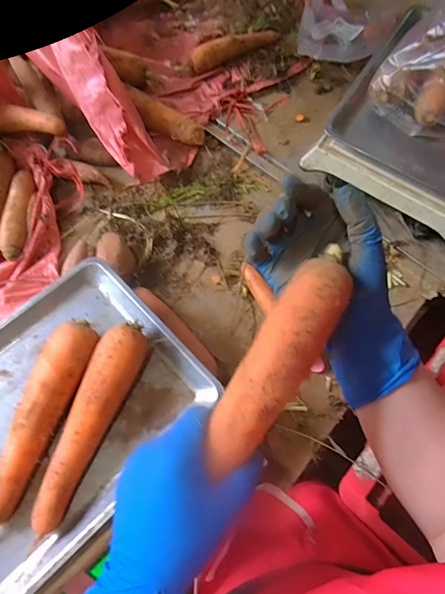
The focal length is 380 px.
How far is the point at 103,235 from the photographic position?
1.886 ft

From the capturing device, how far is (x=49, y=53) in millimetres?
594

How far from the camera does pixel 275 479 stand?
47.6 cm

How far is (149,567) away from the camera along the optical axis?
0.213 meters

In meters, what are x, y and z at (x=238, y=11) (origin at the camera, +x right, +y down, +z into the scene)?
(0.033, -0.573, 0.769)

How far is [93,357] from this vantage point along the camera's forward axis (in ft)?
1.311

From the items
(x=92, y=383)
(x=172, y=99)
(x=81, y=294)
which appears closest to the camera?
(x=92, y=383)

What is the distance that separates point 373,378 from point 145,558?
0.651ft

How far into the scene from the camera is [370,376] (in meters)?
0.298

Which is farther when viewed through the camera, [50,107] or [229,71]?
[229,71]

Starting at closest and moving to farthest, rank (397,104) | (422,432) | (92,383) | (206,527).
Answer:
(206,527), (422,432), (92,383), (397,104)

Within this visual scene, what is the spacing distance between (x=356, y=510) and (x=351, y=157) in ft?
1.483

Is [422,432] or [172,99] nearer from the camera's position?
[422,432]

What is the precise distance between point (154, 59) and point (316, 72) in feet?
1.002

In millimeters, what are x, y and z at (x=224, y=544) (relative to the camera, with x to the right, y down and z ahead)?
(2, 229, 355)

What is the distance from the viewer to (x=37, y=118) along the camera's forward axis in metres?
0.585

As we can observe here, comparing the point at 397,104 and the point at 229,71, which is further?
the point at 229,71

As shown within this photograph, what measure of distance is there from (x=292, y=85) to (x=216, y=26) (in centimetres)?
20.4

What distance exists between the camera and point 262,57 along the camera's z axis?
2.372ft

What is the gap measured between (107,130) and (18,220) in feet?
0.643

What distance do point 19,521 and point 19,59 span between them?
66.4 centimetres

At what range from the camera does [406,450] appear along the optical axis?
0.308m

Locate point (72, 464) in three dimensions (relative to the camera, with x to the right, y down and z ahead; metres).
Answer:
(-0.146, 0.163, 0.372)
